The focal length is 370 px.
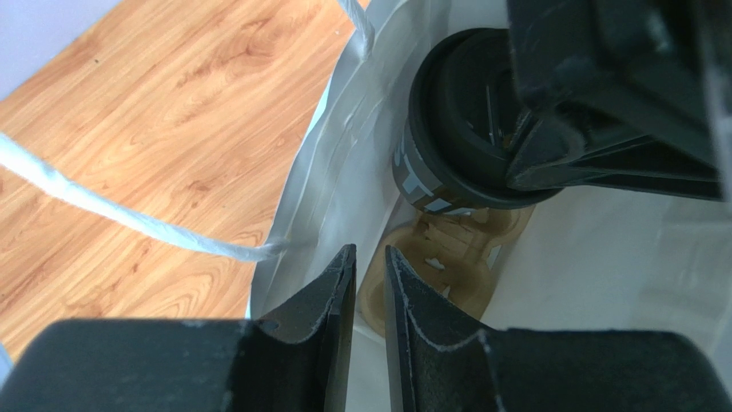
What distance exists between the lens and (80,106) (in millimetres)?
428

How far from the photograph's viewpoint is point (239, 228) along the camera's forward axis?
39.7cm

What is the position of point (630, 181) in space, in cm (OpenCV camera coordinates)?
(8.7, -1.0, 12.4)

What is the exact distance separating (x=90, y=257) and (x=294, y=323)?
0.45 metres

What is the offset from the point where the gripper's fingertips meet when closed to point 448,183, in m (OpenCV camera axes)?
(0.035, -0.030, 0.016)

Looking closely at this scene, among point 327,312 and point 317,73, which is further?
point 317,73

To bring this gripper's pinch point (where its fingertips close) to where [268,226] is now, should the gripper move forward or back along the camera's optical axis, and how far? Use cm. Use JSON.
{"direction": "forward", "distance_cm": 24.4}

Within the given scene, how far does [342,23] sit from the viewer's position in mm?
401

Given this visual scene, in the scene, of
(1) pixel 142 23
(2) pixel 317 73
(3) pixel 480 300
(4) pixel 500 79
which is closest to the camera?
(4) pixel 500 79

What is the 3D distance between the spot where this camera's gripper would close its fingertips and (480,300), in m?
0.23

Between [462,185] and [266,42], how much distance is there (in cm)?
34.0

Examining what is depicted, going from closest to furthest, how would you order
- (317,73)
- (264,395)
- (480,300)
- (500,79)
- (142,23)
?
(264,395) < (500,79) < (480,300) < (317,73) < (142,23)

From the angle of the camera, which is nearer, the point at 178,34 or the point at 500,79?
the point at 500,79

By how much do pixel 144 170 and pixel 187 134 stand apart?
6.4 centimetres

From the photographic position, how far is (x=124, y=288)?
1.331 feet

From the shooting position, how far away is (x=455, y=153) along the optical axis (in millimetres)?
159

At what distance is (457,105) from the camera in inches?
6.16

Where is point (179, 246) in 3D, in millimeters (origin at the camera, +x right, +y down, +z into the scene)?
(-209, 41, 403)

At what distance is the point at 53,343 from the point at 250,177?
383 mm

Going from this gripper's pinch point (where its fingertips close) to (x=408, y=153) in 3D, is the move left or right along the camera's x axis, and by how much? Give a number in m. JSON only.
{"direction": "right", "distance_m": 0.020}

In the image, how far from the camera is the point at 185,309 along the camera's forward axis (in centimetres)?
39.6

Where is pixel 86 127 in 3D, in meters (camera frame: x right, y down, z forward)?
(-0.330, -0.095, 0.425)

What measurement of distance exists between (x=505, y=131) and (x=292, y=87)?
298mm

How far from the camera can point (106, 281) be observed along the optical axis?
0.41m

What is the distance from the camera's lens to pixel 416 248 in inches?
13.70

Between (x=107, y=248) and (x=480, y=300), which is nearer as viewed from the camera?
(x=480, y=300)

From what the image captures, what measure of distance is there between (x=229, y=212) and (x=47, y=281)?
22.9cm
